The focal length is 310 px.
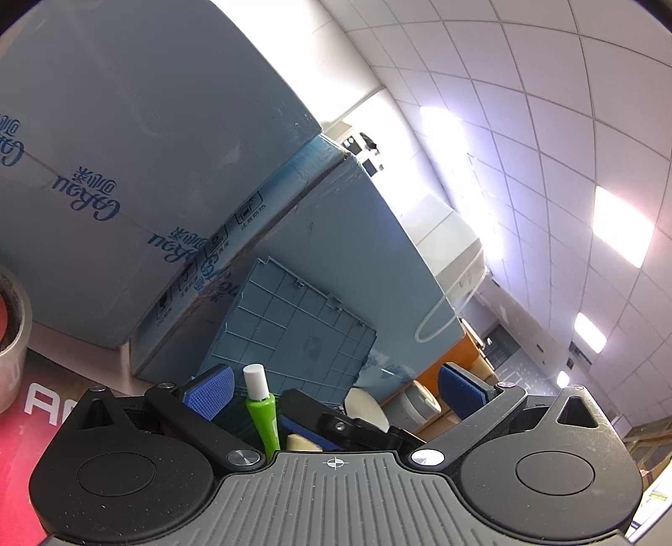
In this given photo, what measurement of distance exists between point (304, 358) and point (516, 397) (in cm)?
21.5

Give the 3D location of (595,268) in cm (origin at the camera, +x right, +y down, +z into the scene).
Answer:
(261.0, -22.5, 236.6)

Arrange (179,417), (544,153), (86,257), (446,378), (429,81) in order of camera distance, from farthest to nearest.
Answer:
(429,81), (544,153), (86,257), (446,378), (179,417)

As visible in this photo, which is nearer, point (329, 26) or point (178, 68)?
point (178, 68)

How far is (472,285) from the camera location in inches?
18.86

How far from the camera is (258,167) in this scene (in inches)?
7.97

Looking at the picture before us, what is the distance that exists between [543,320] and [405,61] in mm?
4689

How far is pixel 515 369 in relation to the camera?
18.050ft

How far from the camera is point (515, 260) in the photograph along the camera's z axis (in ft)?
13.848

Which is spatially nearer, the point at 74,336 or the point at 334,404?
the point at 74,336

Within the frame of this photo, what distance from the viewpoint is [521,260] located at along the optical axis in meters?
4.070

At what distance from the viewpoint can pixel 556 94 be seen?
4.530 feet

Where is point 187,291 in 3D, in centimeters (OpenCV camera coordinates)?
(-12.0, 0.0, 23.3)

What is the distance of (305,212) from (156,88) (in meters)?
0.134

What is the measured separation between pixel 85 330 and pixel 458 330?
1.763ft

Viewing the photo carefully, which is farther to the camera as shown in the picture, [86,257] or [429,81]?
[429,81]

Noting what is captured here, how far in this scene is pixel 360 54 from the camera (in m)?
3.099

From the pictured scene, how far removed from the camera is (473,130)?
2.725 metres

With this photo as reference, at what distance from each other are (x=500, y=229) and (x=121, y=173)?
4.669 meters

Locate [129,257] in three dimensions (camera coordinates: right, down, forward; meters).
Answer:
(-0.155, -0.025, 0.197)

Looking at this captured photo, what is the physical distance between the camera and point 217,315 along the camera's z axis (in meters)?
0.241

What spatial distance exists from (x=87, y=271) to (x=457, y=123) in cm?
358.0

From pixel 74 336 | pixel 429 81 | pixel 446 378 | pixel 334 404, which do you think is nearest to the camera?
pixel 446 378
